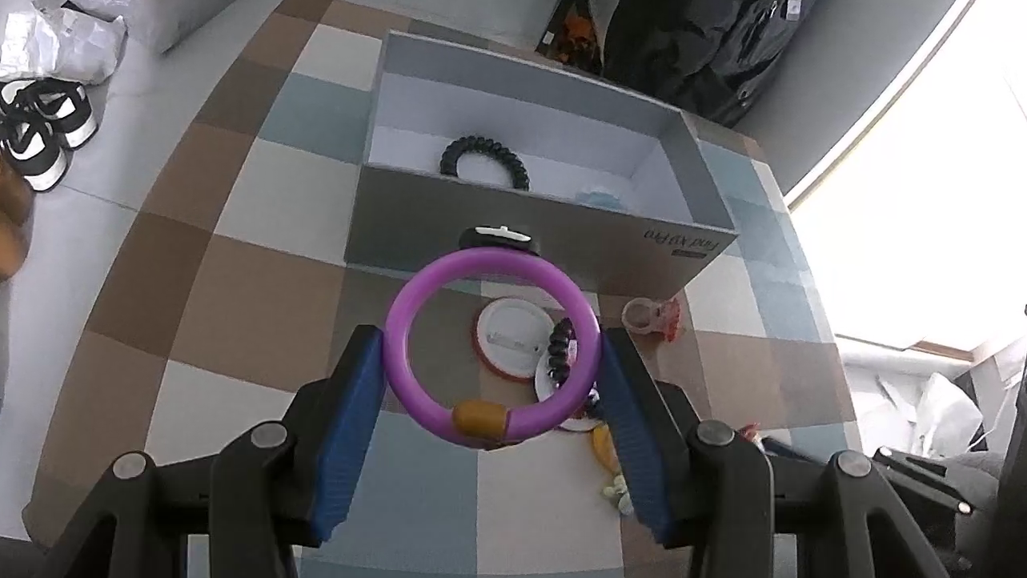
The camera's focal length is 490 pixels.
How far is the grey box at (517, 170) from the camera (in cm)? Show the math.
Physical size: about 19.5 cm
Endpoints: (365, 146), (725, 205)
Size in the image = sqrt((725 - 365)^2 + (205 - 146)^2) = 365 px
Depth = focal length * physical size / size in the image = 490 * 19.5 / 365 = 26.2 cm
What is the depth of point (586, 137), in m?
0.290
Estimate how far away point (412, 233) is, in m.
0.200
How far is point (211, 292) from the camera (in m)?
0.179
